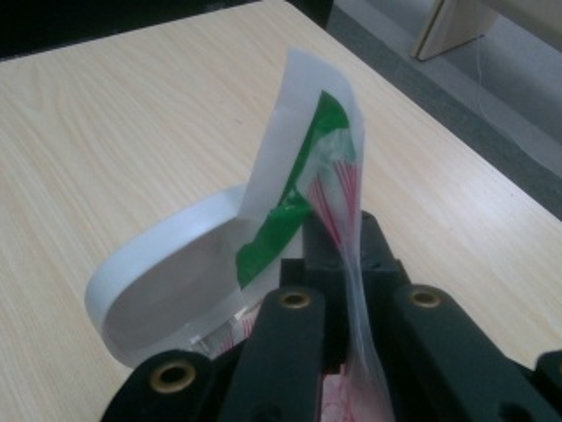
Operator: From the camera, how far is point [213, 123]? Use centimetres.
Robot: 38.5 cm
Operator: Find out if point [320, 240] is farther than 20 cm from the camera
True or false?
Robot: False
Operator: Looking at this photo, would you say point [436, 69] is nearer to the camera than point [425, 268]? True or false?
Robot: False
